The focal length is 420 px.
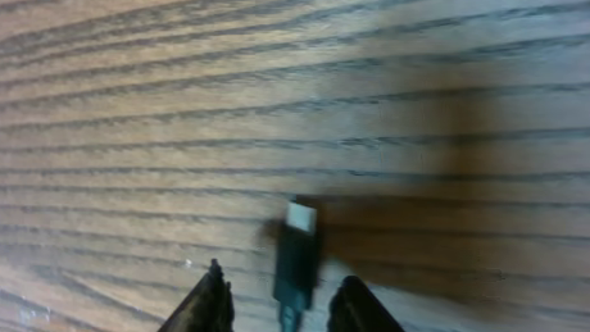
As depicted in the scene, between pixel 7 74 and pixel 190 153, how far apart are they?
74 mm

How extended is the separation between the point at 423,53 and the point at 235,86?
0.050m

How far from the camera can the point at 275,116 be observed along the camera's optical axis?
0.112 metres

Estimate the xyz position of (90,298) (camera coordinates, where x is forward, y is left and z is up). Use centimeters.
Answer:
(14.0, 6.8, -4.4)

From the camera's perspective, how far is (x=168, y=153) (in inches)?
4.86

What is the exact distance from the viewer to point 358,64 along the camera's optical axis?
10.4cm

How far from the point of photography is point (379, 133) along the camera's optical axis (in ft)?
0.344

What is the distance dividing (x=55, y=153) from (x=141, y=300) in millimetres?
56

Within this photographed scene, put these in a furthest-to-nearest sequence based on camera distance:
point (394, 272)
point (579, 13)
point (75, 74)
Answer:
point (75, 74) → point (394, 272) → point (579, 13)

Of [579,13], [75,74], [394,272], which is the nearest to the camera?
[579,13]

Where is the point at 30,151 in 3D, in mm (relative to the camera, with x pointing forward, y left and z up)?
(140, 90, 5)

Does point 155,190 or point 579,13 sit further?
point 155,190

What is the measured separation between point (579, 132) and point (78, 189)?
0.141 metres

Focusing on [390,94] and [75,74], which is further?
[75,74]

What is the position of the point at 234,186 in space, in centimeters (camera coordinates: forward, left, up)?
(11.9, 1.7, -0.6)

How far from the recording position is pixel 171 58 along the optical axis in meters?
0.119

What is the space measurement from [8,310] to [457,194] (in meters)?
0.160

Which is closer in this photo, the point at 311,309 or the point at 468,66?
the point at 468,66

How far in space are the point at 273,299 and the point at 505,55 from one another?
0.286 ft

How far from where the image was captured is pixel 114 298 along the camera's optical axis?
0.450 ft

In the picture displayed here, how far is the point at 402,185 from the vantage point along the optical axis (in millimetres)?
105

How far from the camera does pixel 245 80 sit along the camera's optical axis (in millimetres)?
113

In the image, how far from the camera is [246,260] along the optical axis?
0.121 meters
